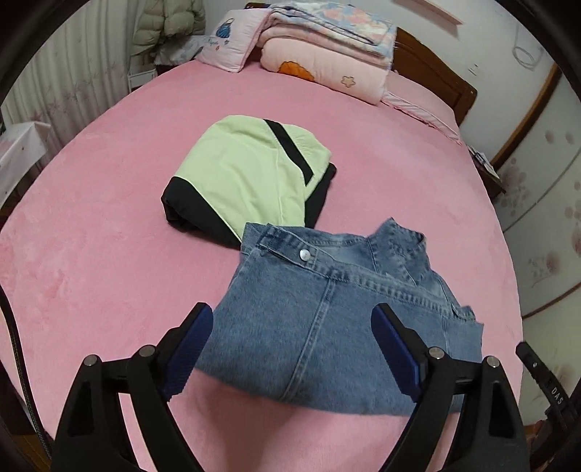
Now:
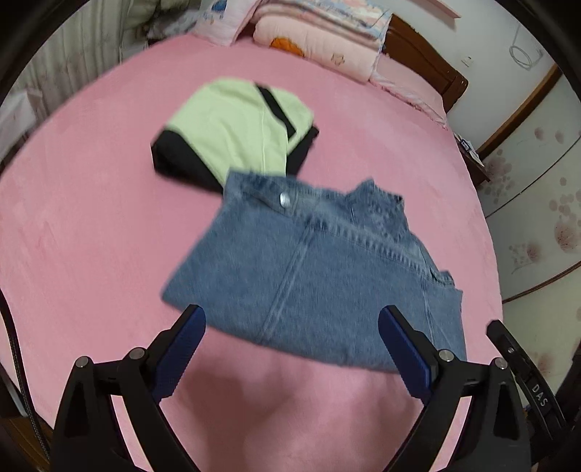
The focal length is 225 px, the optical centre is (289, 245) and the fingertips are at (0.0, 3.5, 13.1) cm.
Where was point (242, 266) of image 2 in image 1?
[263, 329]
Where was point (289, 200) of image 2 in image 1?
[310, 253]
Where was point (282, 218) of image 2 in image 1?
[302, 273]
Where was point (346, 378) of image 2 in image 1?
[366, 425]
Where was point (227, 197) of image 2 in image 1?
[245, 254]
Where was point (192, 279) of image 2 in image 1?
[214, 344]
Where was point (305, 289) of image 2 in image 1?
[327, 349]
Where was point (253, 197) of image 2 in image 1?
[272, 253]
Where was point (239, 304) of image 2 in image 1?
[261, 368]
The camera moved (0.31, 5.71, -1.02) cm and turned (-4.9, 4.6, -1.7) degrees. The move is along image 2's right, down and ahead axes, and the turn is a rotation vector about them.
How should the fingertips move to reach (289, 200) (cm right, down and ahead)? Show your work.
Match in image 1: (310, 253)
Lens distortion: small
Corrected for the turn = (310, 253) rotated by (4.9, -4.6, 1.7) degrees = (292, 234)
Disparity in y = 234 - 200 = 34 px
Pixels from centre = 234 - 245 = -11 px
Depth = (focal length * move down - pixels from centre * move ahead) / disparity = (225 * 5.71 - (-11) * (-1.02)) / 34 = (1284.75 - 11.22) / 34 = 1273.53 / 34 = 37.5 cm
Right of the camera ~ 0.2 cm
Down from the camera ~ -7.6 cm
Offset = (right, down, depth) - fingertips = (0.2, -7.6, 37.5) - (0.0, 3.5, 13.1) = (0.2, -11.1, 24.4) cm
If I closed now, would that point be between the fingertips? no
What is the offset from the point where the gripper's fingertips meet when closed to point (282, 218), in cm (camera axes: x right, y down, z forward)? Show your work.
Match in image 1: (302, 273)
Lens distortion: small
Corrected for the turn = (302, 273) rotated by (4.9, -4.6, 1.7) degrees = (283, 254)
Disparity in y = 254 - 218 = 36 px
Pixels from centre = 254 - 245 = 9 px
Depth = (focal length * move down - pixels from centre * move ahead) / disparity = (225 * 5.71 - 9 * (-1.02)) / 36 = (1284.75 - (-9.18)) / 36 = 1293.93 / 36 = 35.9 cm
Right of the camera = (x - centre x) * depth / focal length = (282 - 289) * 35.9 / 225 = -1.1 cm
Down from the camera = (y - centre y) * depth / focal length = (218 - 245) * 35.9 / 225 = -4.3 cm
Offset = (right, down, depth) - fingertips = (-1.1, -4.3, 35.9) - (0.0, 3.5, 13.1) = (-1.1, -7.8, 22.8) cm
If I closed now, would that point be between the fingertips? no
